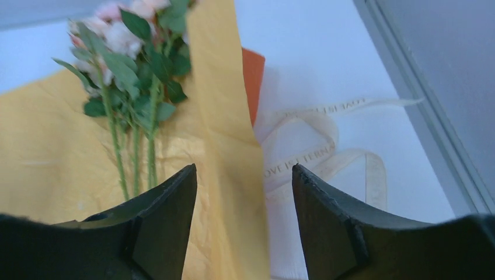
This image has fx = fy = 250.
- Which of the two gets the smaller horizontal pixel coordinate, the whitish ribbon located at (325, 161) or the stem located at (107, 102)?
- the stem
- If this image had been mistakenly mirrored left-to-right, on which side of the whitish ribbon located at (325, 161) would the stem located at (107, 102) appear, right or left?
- right
